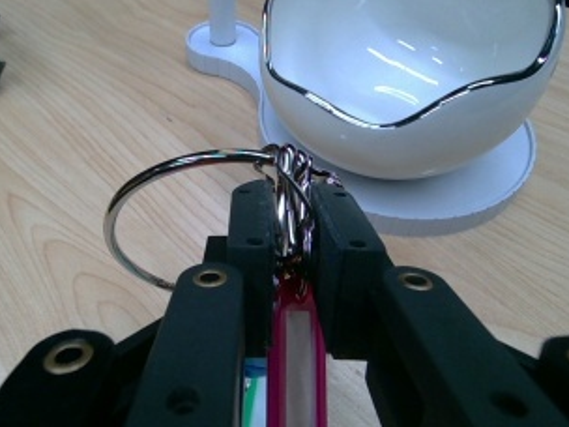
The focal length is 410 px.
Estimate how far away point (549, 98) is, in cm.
28.8
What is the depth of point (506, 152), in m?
0.235
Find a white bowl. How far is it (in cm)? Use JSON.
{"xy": [408, 60], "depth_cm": 24.9}
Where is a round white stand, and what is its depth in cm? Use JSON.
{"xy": [433, 206], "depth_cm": 21.0}
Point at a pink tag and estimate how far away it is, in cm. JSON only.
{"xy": [296, 356], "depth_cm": 9.0}
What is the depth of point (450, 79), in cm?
23.1
